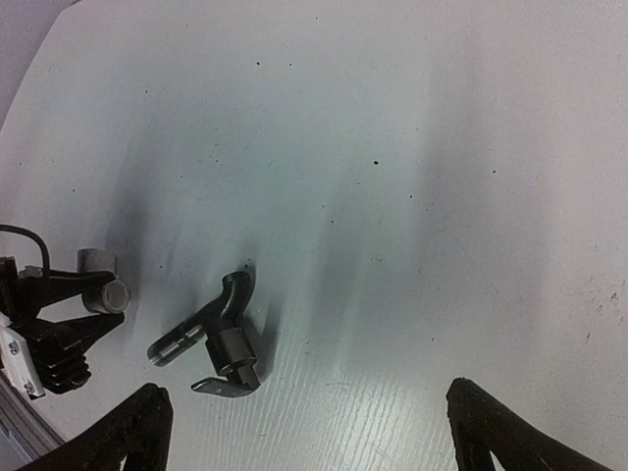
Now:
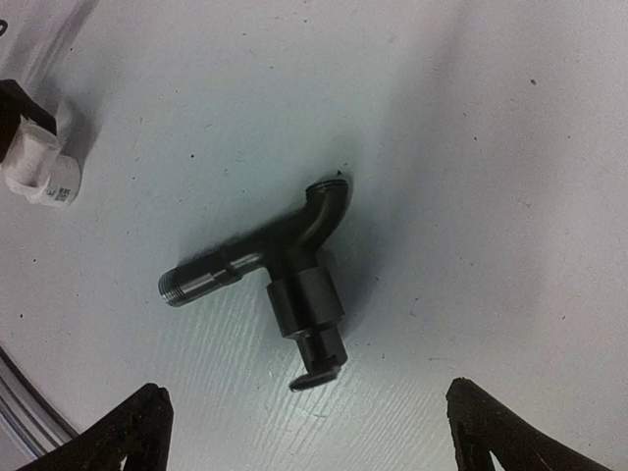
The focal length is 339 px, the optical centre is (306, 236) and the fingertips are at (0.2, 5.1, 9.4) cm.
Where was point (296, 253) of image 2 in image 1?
[220, 320]
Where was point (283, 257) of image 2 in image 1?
[212, 324]
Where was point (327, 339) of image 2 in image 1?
[242, 372]
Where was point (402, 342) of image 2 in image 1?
[305, 374]
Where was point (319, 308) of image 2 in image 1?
[233, 352]
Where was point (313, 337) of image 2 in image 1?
[234, 371]
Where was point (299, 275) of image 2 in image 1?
[220, 333]
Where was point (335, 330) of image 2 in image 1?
[249, 367]
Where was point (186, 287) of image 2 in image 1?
[163, 352]
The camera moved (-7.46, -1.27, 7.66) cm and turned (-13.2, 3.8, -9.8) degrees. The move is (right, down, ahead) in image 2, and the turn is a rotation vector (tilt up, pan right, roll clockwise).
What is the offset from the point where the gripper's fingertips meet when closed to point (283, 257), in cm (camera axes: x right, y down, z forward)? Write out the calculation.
In image 1: (212, 324)
Lens distortion: too large to triangulate
Estimated depth ≈ 14.6 cm
Right of the camera = (x - centre x) * depth / focal length = (283 - 306) * 14.6 / 339 = -1.0 cm
Down from the camera = (y - centre y) * depth / focal length = (257 - 236) * 14.6 / 339 = 0.9 cm
From the fingertips = (right, down, depth) - fingertips = (-1.0, 0.9, 14.6) - (0.2, 5.1, 9.4) = (-1.2, -4.2, 5.2) cm
Would closing now pinch that exact spot? no
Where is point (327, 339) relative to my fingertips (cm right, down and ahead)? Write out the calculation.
In image 1: (242, 372)
Lens distortion: too large to triangulate
Estimated depth ≈ 13.8 cm
Right of the camera = (x - centre x) * depth / focal length = (327 - 306) * 13.8 / 339 = 0.9 cm
Down from the camera = (y - centre y) * depth / focal length = (339 - 236) * 13.8 / 339 = 4.2 cm
From the fingertips = (right, down, depth) - fingertips = (0.9, 4.2, 13.8) - (0.2, 5.1, 9.4) = (0.7, -0.9, 4.4) cm
Would closing now pinch that exact spot? no
